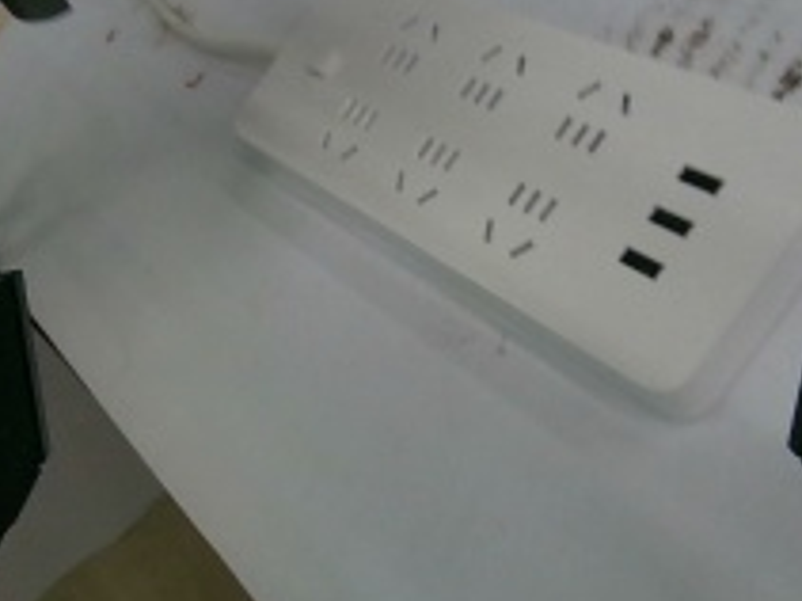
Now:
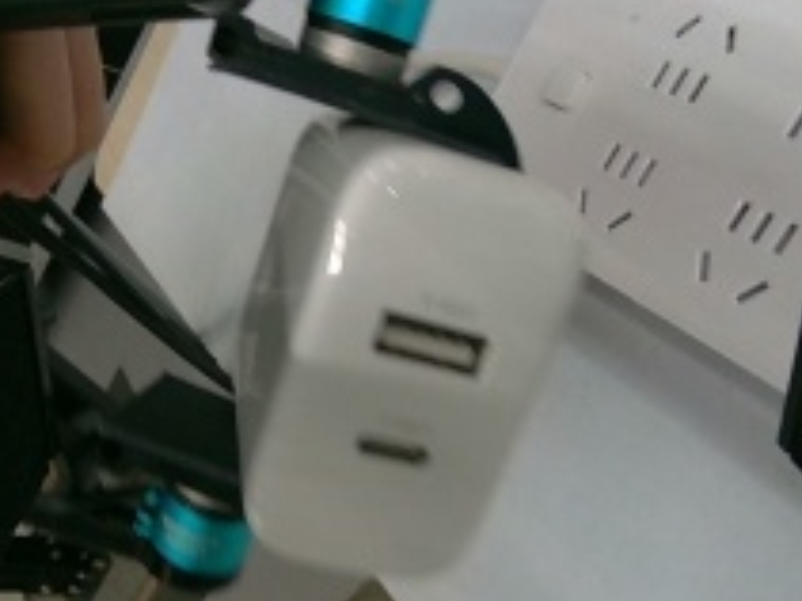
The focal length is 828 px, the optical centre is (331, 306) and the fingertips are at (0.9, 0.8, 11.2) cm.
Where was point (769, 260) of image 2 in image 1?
[439, 175]
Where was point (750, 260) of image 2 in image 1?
[428, 175]
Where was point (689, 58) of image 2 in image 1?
[407, 44]
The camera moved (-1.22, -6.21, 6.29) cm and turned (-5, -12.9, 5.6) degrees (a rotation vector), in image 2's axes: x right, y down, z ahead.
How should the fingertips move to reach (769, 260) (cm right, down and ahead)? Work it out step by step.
Match in image 1: (439, 175)
Lens distortion: small
Corrected for the turn = (439, 175) rotated by (5, 12.9, -5.6) degrees = (623, 70)
Shift in y = 70 - 260 = -190 px
Pixels from centre = 70 - 306 = -236 px
Depth = (focal length * move down - pixels from centre * move ahead) / shift = (828 * (-6.21) - (-236) * 6.29) / (-190) = (-5141.88 - (-1484.44)) / (-190) = -3657.44 / (-190) = 19.2 cm
Right of the camera = (x - centre x) * depth / focal length = (769 - 331) * 19.2 / 828 = 10.2 cm
Down from the camera = (y - centre y) * depth / focal length = (260 - 306) * 19.2 / 828 = -1.1 cm
Offset = (right, down, depth) - fingertips = (10.2, -1.1, 19.2) - (0.9, 0.8, 11.2) = (9.3, -1.9, 8.0) cm
Would closing now pinch that exact spot? no
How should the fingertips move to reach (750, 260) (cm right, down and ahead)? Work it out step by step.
Match in image 1: (428, 175)
Lens distortion: small
Corrected for the turn = (428, 175) rotated by (5, 12.9, -5.6) degrees = (611, 71)
Shift in y = 71 - 260 = -189 px
Pixels from centre = 71 - 306 = -235 px
Depth = (focal length * move down - pixels from centre * move ahead) / shift = (828 * (-6.21) - (-235) * 6.29) / (-189) = (-5141.88 - (-1478.15)) / (-189) = -3663.73 / (-189) = 19.4 cm
Right of the camera = (x - centre x) * depth / focal length = (750 - 331) * 19.4 / 828 = 9.8 cm
Down from the camera = (y - centre y) * depth / focal length = (260 - 306) * 19.4 / 828 = -1.1 cm
Offset = (right, down, depth) - fingertips = (9.8, -1.1, 19.4) - (0.9, 0.8, 11.2) = (8.9, -1.9, 8.2) cm
Would closing now pinch that exact spot? no
